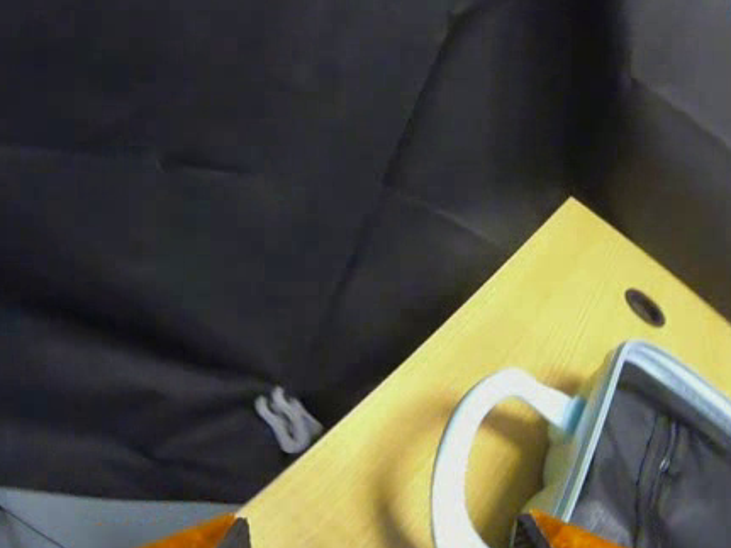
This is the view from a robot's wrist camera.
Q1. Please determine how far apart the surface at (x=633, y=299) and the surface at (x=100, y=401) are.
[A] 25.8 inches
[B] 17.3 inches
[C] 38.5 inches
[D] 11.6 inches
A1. [A] 25.8 inches

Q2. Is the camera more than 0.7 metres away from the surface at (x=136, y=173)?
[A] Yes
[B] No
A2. [B] No

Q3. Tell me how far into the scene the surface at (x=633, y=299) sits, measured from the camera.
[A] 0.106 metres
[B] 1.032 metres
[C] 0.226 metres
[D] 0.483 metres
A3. [D] 0.483 metres

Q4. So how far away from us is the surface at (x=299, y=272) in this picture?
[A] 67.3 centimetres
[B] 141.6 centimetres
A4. [A] 67.3 centimetres

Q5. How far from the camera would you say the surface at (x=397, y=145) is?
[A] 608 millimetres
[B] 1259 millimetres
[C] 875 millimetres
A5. [A] 608 millimetres

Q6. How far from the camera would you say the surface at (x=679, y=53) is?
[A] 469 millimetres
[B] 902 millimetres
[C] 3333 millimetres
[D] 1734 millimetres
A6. [A] 469 millimetres

